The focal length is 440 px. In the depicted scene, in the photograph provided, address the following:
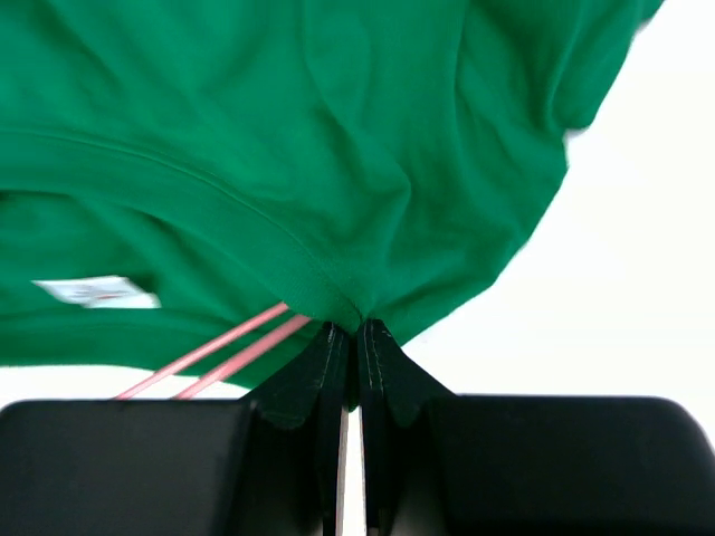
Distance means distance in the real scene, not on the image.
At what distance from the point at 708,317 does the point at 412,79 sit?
211mm

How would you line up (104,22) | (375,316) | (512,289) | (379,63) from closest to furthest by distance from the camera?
(104,22)
(379,63)
(375,316)
(512,289)

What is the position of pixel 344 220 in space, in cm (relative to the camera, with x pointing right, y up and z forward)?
(-0.3, 1.6, 15.5)

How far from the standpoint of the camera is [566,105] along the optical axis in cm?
16.2

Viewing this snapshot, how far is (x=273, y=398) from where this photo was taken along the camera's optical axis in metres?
0.078

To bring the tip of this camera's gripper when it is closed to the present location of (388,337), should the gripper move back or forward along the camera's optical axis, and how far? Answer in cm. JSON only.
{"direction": "back", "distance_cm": 3.1}

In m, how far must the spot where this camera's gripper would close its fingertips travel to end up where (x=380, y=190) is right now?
0.048

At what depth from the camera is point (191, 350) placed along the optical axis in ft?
0.575

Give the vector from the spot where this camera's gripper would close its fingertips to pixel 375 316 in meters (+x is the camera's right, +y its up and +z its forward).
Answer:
(0.009, 0.001, 0.020)

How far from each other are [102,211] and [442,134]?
120mm

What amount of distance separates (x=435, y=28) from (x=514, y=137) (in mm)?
48

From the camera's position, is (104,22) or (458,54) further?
(458,54)

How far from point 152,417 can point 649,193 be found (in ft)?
0.760

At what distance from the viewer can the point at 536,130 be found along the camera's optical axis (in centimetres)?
16.2

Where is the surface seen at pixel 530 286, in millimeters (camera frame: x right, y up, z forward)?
(85, -10, 211)

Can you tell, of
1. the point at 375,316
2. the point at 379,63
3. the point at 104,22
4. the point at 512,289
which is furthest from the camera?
the point at 512,289

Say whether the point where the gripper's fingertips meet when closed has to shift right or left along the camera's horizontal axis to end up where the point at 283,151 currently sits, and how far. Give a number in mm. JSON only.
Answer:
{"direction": "left", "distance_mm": 23}

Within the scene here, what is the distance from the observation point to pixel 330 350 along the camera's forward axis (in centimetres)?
10.9

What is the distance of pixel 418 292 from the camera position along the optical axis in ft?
0.566

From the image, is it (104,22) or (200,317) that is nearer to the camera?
(104,22)

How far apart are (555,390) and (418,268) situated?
0.130 meters

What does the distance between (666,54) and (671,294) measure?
0.386ft

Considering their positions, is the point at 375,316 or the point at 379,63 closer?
the point at 379,63

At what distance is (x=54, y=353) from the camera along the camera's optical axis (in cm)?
17.3

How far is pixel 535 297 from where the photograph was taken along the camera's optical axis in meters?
0.214

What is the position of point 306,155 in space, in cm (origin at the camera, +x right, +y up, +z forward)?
(-1.6, 3.7, 14.6)

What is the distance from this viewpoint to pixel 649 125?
18.9 cm
